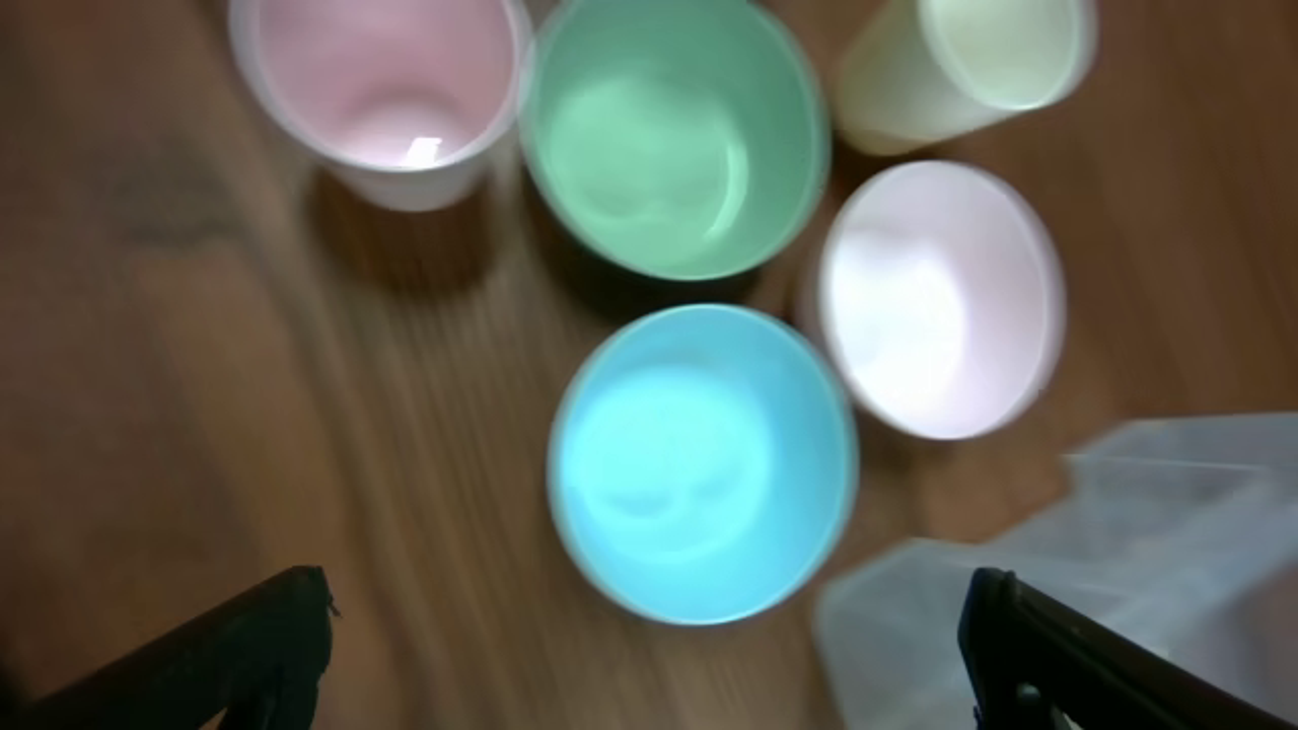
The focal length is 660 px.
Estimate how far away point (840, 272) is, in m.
0.316
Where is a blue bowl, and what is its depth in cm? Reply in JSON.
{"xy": [704, 434], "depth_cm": 29.0}
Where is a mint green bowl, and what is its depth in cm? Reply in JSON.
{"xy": [674, 122], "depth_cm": 29.7}
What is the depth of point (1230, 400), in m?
0.391
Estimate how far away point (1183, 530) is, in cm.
23.1
